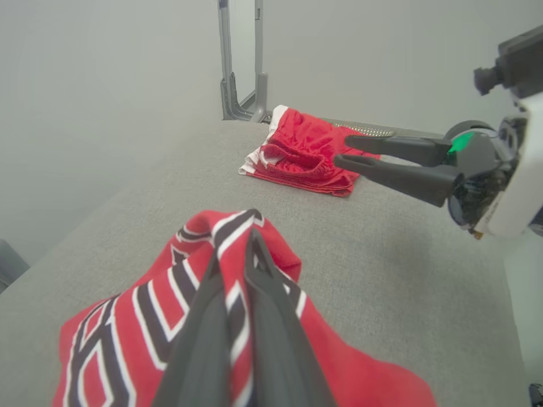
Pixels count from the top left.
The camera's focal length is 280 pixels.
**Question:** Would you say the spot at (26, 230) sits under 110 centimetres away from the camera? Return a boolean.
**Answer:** true

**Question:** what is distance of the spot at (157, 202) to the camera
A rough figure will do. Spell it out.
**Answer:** forty centimetres

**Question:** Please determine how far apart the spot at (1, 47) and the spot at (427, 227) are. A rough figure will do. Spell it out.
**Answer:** seventy centimetres

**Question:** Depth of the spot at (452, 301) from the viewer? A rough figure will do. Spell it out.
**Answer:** thirty centimetres

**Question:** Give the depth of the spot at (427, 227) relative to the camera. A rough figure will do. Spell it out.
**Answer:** thirty-eight centimetres

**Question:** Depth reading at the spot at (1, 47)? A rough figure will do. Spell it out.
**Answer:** forty centimetres

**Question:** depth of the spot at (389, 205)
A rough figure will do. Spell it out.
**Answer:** forty-one centimetres

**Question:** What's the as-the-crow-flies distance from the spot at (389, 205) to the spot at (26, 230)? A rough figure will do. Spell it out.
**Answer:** sixty-nine centimetres

